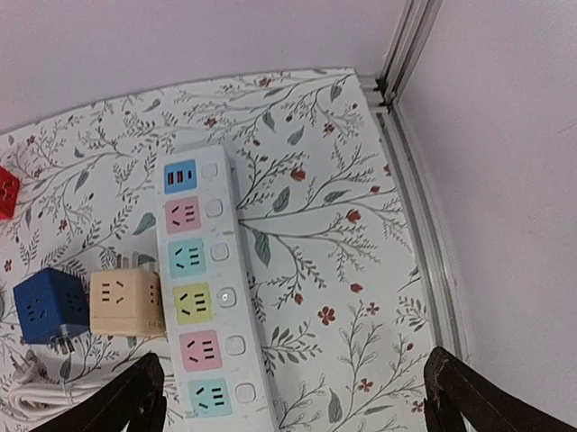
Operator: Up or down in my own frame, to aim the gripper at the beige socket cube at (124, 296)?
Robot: You'd move down.
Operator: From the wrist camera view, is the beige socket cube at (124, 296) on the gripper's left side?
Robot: yes
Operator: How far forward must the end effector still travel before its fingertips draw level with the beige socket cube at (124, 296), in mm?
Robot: Close to 111mm.
